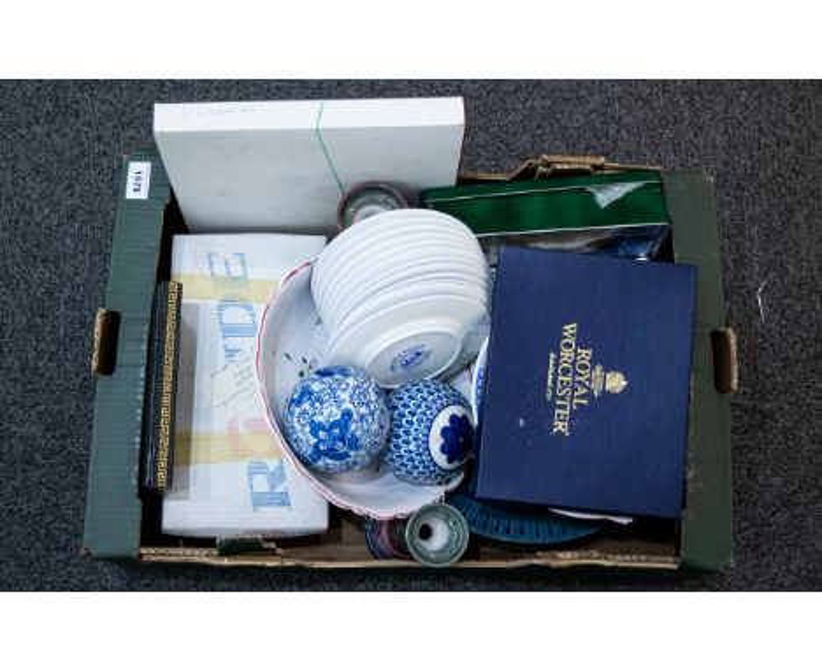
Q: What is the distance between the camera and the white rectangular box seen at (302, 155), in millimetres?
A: The camera sees the white rectangular box seen at (302, 155) at a depth of 1135 millimetres.
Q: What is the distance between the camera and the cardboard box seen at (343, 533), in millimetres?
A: The camera sees the cardboard box seen at (343, 533) at a depth of 1218 millimetres.
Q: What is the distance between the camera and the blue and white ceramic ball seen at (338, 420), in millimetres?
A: The camera sees the blue and white ceramic ball seen at (338, 420) at a depth of 1082 millimetres.
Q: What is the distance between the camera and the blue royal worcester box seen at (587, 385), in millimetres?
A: The camera sees the blue royal worcester box seen at (587, 385) at a depth of 1088 millimetres.
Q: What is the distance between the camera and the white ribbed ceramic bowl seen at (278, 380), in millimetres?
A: The camera sees the white ribbed ceramic bowl seen at (278, 380) at a depth of 1179 millimetres.
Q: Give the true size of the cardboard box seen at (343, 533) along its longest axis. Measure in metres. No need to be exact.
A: At full length, the cardboard box seen at (343, 533) measures close to 0.57 metres.
